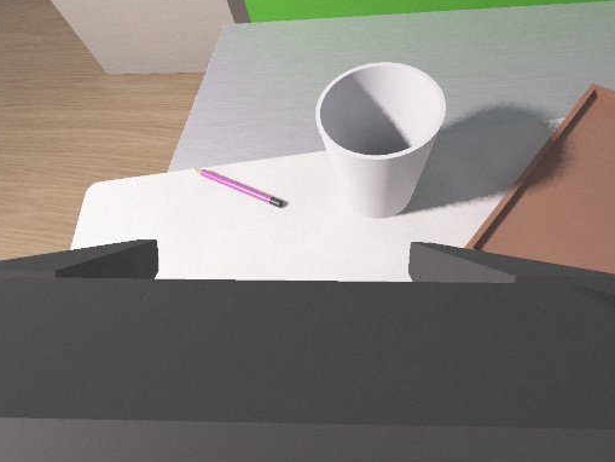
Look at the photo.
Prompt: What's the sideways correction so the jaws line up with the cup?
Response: About 78 mm right.

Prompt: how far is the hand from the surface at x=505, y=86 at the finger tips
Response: I'd put it at 331 mm.

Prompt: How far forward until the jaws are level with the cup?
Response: The cup: 180 mm.

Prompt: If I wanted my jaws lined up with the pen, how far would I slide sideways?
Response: It comes to 40 mm left.

